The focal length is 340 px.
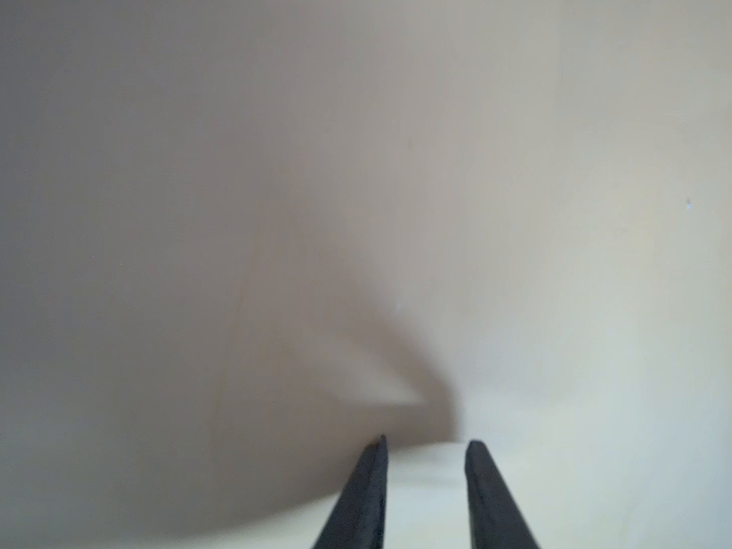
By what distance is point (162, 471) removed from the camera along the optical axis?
0.09 meters

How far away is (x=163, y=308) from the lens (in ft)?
0.25

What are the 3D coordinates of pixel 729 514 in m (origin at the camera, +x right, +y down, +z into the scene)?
(0.201, 0.125, 0.162)

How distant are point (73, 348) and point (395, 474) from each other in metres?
0.08

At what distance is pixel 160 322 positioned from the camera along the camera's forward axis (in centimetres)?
7.7

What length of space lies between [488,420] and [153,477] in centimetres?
8.7

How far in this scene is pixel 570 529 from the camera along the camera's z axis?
127 mm

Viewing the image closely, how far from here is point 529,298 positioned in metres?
0.10

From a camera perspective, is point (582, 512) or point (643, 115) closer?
point (643, 115)

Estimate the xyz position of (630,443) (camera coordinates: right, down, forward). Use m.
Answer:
(0.106, 0.064, 0.124)

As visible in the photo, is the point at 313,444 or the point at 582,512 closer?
the point at 313,444

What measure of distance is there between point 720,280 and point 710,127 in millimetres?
58

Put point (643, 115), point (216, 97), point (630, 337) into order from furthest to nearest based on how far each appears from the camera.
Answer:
point (630, 337) > point (643, 115) > point (216, 97)

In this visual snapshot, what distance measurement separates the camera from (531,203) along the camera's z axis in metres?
0.09

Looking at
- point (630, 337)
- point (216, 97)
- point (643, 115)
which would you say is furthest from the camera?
point (630, 337)

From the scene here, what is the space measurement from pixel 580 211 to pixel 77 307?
0.394ft

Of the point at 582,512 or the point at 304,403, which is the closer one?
the point at 304,403

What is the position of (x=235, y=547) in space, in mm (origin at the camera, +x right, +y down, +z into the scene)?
(-33, 66, 95)

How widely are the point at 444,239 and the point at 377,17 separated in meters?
0.05

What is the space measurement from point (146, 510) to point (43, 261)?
56 mm

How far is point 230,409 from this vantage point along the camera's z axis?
8.5cm

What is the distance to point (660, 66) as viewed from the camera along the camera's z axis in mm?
86

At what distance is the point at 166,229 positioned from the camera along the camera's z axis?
73 mm
